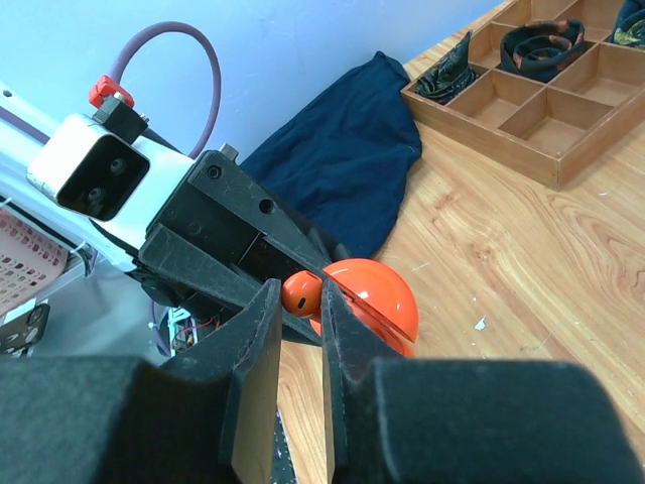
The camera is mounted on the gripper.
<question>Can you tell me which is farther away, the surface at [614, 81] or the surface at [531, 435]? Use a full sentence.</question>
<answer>Checking the surface at [614, 81] against the surface at [531, 435], the farther from the camera turns out to be the surface at [614, 81].</answer>
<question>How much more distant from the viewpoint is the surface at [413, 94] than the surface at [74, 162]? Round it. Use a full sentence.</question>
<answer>The distance from the camera to the surface at [413, 94] exceeds that to the surface at [74, 162] by 38 centimeters.</answer>
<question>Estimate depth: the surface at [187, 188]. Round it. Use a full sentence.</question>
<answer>The surface at [187, 188] has a depth from the camera of 21 centimeters.</answer>
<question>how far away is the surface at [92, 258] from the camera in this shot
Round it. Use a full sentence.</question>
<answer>Measured from the camera, the surface at [92, 258] is 74 centimeters away.</answer>
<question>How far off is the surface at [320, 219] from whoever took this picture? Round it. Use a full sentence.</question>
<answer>The z-distance from the camera to the surface at [320, 219] is 55 centimeters.</answer>
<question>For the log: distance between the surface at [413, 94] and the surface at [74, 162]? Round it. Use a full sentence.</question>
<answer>The distance separating the surface at [413, 94] and the surface at [74, 162] is roughly 48 centimeters.</answer>
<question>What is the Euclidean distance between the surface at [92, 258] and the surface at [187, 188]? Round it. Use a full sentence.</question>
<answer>The distance from the surface at [92, 258] to the surface at [187, 188] is 65 centimeters.</answer>
